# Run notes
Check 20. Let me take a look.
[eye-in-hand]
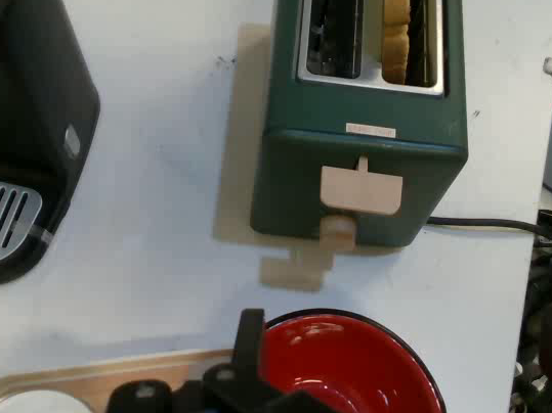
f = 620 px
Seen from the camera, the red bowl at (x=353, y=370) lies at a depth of 446 mm.
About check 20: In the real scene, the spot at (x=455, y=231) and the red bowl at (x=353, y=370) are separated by 162 mm, point to point.
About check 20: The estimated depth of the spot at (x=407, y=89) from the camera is 388 mm.
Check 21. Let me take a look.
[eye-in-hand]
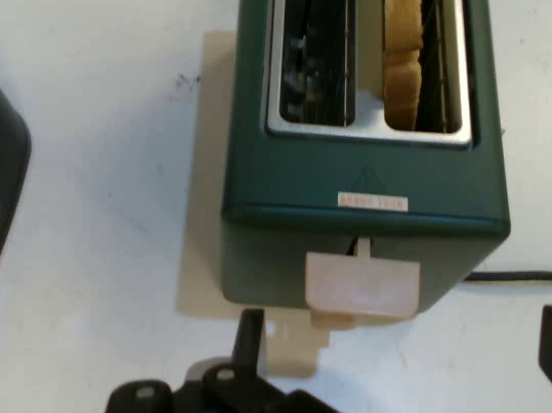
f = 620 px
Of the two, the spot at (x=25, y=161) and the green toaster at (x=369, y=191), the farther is the spot at (x=25, y=161).
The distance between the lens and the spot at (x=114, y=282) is 411 mm.
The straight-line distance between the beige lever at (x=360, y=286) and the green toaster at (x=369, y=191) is 41 mm.
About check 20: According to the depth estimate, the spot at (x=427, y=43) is 419 mm from the camera.
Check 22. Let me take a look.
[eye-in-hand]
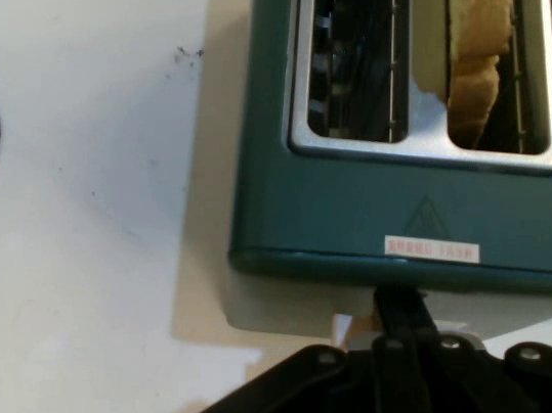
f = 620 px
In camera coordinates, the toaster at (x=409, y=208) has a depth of 201 mm.
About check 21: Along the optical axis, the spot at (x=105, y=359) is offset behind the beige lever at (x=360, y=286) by 125 mm.
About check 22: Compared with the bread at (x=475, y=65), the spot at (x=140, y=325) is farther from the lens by 148 mm.
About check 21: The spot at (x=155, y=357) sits 393 mm from the camera.
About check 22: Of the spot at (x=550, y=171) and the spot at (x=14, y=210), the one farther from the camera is the spot at (x=14, y=210).
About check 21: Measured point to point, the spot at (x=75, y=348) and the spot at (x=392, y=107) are 250 mm apart.
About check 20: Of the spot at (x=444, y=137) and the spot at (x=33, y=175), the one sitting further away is the spot at (x=33, y=175).
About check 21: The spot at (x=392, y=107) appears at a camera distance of 284 mm.
